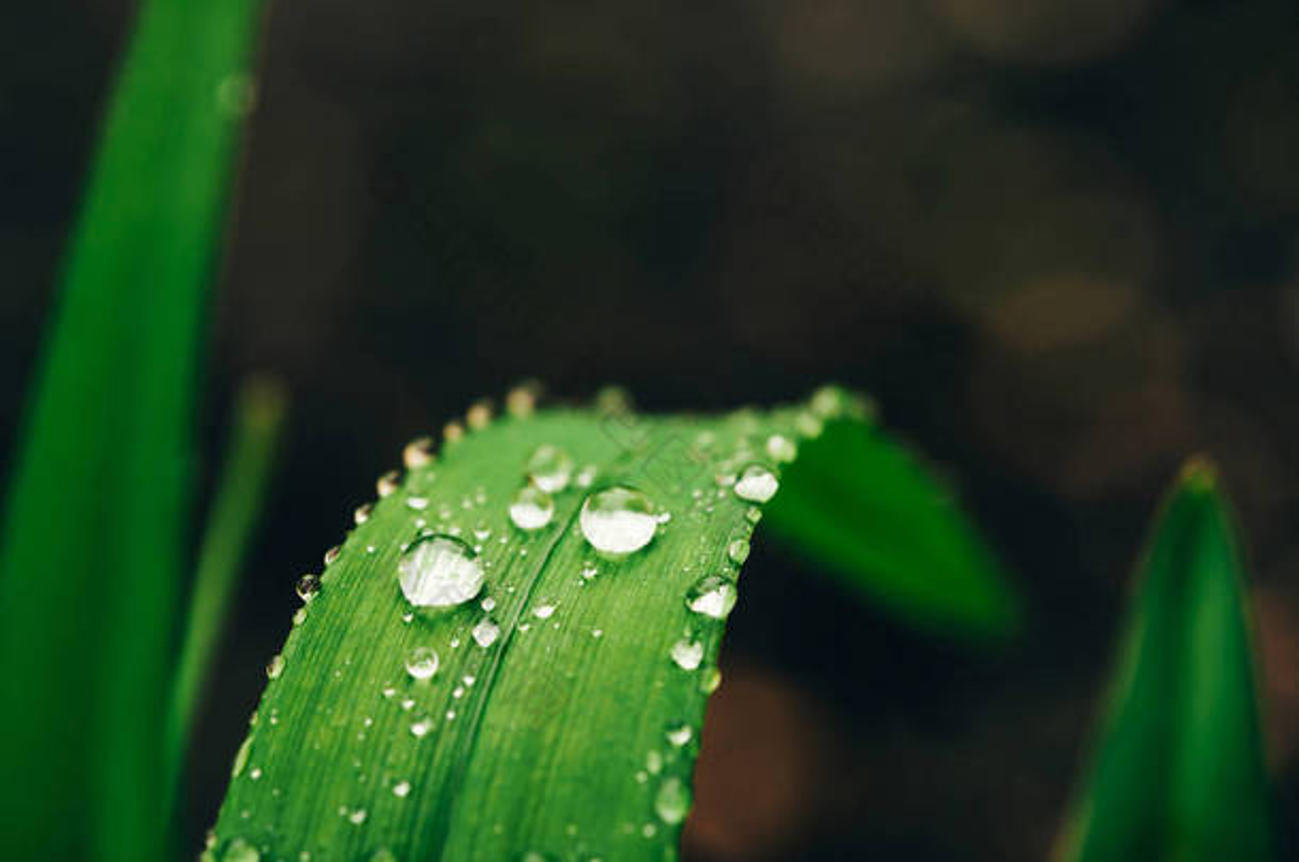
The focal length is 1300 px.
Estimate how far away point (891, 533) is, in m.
0.101
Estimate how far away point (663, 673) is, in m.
0.058
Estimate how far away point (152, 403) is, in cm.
7.7
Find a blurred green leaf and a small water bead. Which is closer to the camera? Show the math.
Blurred green leaf: at (222, 552), depth ≈ 10.4 cm
Small water bead: at (439, 571), depth ≈ 6.4 cm
Comparison: 6.4 < 10.4
Closer: small water bead
